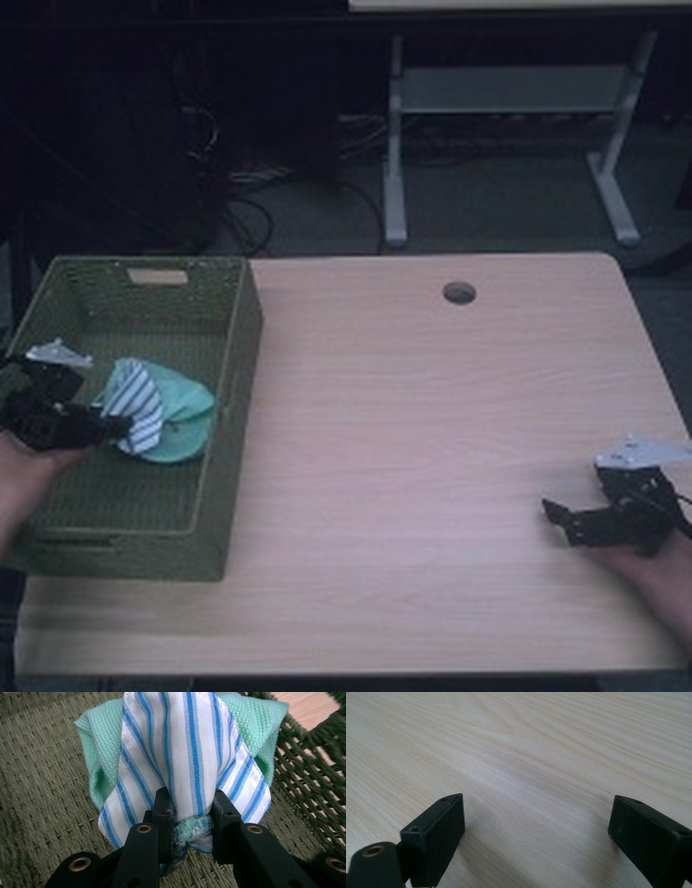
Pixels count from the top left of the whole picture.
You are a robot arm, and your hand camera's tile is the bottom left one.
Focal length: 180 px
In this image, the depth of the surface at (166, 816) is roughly 77 mm.
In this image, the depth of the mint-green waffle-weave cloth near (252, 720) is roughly 117 mm.
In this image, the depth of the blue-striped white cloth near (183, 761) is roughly 85 mm.
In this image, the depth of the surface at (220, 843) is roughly 78 mm.
